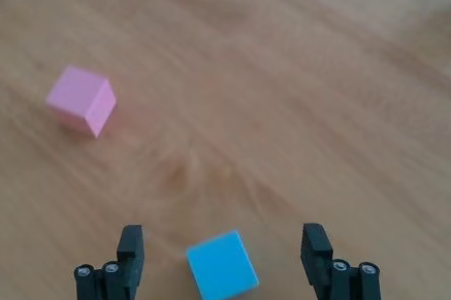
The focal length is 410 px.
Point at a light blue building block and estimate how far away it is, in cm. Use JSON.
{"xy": [221, 267], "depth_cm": 21.2}
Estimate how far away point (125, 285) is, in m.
0.139
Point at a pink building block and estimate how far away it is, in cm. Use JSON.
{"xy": [82, 98], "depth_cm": 25.5}
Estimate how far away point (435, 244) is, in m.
0.246
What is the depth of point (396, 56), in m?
0.303
